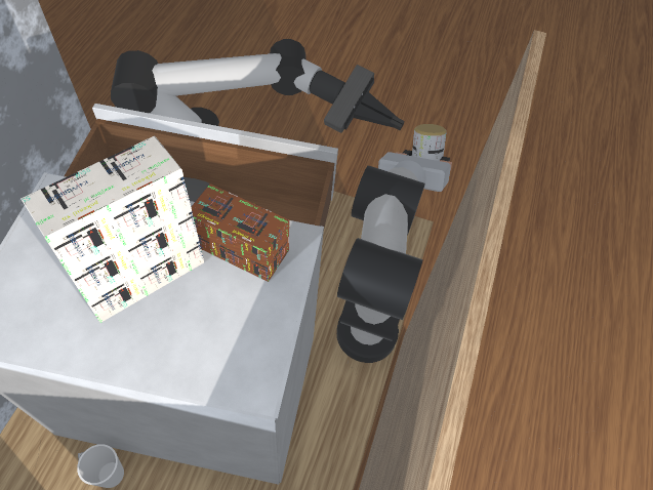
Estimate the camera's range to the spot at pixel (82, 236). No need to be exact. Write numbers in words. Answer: Sixty-one centimetres.
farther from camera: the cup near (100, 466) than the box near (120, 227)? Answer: Yes.
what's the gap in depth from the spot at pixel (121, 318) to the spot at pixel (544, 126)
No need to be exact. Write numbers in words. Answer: One hundred eighty centimetres.
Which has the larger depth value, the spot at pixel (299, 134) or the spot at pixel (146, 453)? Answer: The spot at pixel (299, 134).
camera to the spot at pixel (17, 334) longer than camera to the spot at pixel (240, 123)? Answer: No.
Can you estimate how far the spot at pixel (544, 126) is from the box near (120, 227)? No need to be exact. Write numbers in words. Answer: Two hundred thirty-three centimetres.
